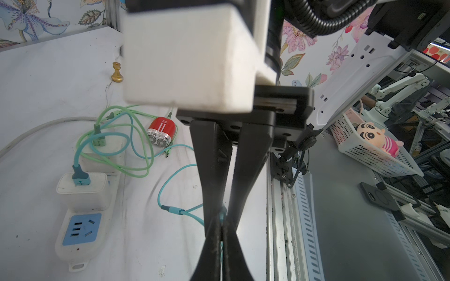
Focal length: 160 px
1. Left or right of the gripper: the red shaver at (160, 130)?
left
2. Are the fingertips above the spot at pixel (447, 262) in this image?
yes
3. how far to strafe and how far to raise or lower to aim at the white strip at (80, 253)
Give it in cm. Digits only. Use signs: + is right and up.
[-17.7, -12.1]
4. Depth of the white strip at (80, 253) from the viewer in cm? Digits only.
19.6
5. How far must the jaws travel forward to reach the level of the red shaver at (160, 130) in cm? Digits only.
26.0
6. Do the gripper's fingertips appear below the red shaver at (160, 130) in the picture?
yes
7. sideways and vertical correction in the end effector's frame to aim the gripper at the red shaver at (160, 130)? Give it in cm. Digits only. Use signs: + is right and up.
[-13.9, -5.9]
